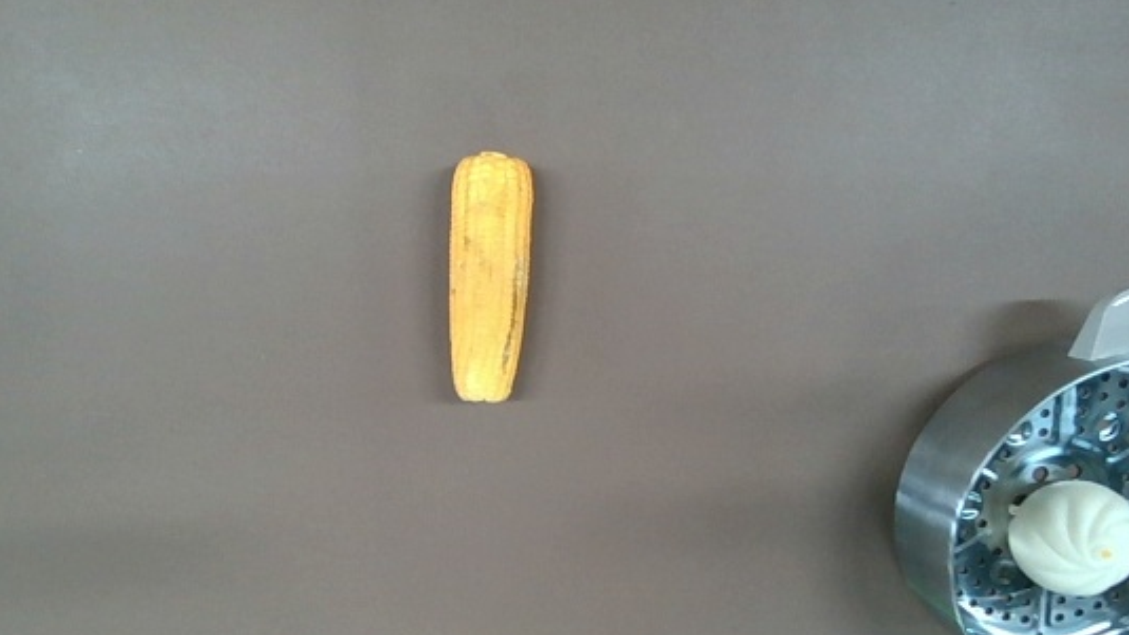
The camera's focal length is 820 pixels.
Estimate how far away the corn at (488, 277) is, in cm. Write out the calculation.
Real size ≈ 15.5 cm
Endpoints: (483, 402), (494, 153)
Size in pixels = sqrt((494 - 483)^2 + (402 - 153)^2) = 249 px
Depth = focal length * real size / size in pixels = 820 * 15.5 / 249 = 51.0 cm
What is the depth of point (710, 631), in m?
0.603
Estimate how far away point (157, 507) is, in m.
0.576
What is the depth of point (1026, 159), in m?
0.532
